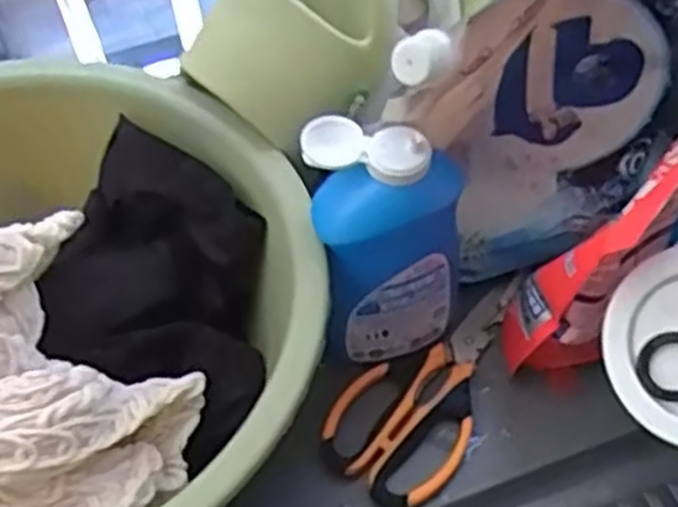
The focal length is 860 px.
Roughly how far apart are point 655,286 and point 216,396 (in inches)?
9.93

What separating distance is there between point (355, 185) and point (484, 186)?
13.4 cm

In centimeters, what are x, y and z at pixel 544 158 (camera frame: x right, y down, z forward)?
(13.2, -6.1, 55.3)

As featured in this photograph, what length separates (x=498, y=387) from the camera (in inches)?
22.39

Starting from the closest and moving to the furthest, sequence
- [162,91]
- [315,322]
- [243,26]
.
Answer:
[315,322], [243,26], [162,91]

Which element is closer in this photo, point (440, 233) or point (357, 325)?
point (440, 233)

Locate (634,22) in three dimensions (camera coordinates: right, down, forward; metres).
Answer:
(0.168, -0.131, 0.491)

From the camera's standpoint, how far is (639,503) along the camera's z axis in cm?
54.1

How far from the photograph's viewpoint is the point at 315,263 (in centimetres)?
47.0

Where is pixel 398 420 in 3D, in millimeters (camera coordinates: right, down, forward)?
(38, 106, 544)

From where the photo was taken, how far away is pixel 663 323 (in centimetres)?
43.5

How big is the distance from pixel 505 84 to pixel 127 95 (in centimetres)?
23.8

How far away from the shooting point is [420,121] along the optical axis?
0.45 metres

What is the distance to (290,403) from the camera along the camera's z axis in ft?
1.39

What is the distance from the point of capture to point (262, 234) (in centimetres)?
52.9

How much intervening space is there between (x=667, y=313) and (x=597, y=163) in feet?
0.48

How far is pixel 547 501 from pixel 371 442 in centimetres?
11.8

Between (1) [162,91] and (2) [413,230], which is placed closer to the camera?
(2) [413,230]

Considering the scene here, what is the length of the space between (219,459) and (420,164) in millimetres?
177

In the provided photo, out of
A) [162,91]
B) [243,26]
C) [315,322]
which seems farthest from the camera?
[162,91]

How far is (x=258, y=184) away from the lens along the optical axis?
521mm

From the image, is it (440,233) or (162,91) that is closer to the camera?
(440,233)

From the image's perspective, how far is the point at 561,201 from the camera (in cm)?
56.5
